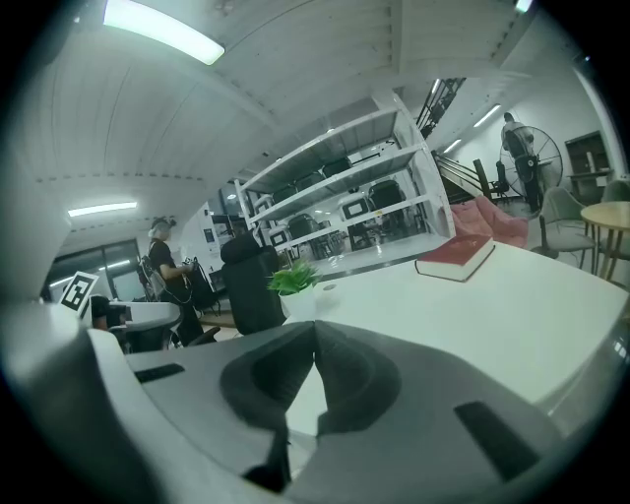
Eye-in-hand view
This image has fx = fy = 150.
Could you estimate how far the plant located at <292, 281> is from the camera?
400 millimetres.

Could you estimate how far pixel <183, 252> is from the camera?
3408 millimetres.

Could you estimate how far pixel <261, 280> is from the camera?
866 millimetres.

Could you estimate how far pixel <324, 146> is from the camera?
1344 millimetres.

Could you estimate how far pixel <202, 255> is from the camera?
3877 millimetres.

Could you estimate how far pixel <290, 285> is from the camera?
391 millimetres.

